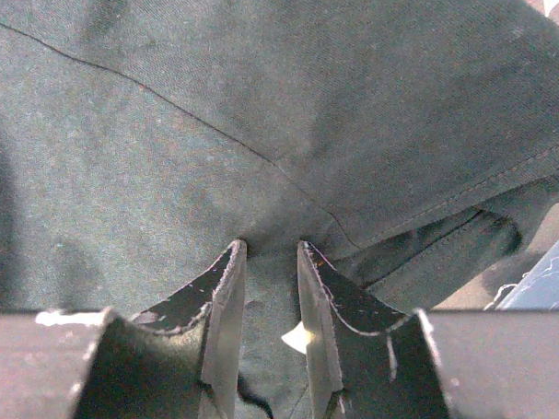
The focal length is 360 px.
How far must the end effector move forward until its tips are level with the black cloth @ (375, 119), in mm? Format: JSON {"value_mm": 27}
You're trying to reach the black cloth @ (375, 119). Move left or right? Format: JSON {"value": "right"}
